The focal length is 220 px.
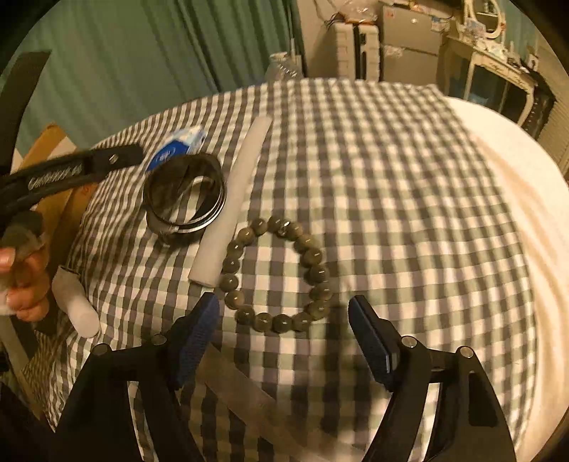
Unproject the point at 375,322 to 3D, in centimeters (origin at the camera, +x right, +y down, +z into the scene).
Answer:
(3.7, 3.4, 7.9)

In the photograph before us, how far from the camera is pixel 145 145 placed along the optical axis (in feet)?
0.85

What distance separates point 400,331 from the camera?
10.5cm

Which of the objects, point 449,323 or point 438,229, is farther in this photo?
point 438,229

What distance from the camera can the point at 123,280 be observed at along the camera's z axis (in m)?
0.15

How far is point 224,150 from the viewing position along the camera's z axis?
0.21 meters

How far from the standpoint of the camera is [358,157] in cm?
17.2

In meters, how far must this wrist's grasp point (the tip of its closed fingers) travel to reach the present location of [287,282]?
0.01

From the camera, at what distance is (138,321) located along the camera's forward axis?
0.13 meters

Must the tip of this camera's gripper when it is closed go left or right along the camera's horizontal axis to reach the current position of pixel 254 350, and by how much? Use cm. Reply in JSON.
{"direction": "left", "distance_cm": 1.9}

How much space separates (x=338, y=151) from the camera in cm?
17.9

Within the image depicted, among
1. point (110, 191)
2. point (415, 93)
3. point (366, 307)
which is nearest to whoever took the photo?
point (366, 307)

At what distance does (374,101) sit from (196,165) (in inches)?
8.29

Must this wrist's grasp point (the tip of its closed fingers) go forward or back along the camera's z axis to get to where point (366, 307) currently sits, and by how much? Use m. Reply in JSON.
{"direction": "back", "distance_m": 0.041}

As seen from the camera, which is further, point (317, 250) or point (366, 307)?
point (317, 250)

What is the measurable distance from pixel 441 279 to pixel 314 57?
1.80 metres

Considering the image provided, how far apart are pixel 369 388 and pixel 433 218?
0.12 m

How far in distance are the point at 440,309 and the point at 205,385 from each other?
152 millimetres

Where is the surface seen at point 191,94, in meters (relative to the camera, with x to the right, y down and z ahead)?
(-0.758, -1.177, 1.385)

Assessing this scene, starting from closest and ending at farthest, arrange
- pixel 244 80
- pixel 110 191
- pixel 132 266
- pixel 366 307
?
pixel 366 307 → pixel 132 266 → pixel 110 191 → pixel 244 80

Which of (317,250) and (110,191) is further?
(110,191)

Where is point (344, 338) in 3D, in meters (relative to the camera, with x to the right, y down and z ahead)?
(0.034, 0.057, 0.113)

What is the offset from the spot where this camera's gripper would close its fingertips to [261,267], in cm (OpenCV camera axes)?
(-1.6, -1.8, 1.3)

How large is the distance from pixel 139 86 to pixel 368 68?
1.40m

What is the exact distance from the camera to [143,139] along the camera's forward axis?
270 millimetres

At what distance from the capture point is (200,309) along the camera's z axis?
0.284 ft

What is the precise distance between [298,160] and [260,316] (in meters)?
0.13
